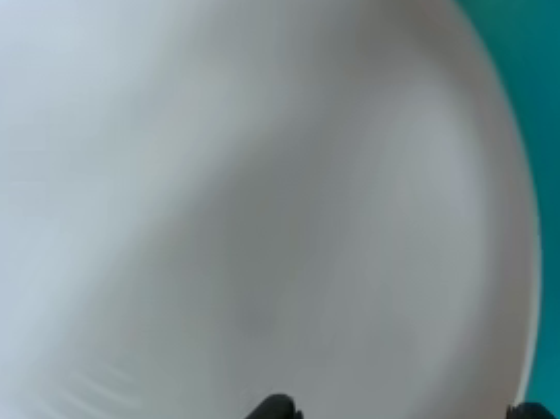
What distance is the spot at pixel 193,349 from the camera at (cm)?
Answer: 18 cm
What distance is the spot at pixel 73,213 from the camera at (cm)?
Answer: 18 cm
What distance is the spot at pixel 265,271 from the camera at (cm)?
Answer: 18 cm
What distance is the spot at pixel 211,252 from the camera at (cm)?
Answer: 18 cm
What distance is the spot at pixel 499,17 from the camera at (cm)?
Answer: 16 cm
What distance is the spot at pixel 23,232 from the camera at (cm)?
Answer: 18 cm
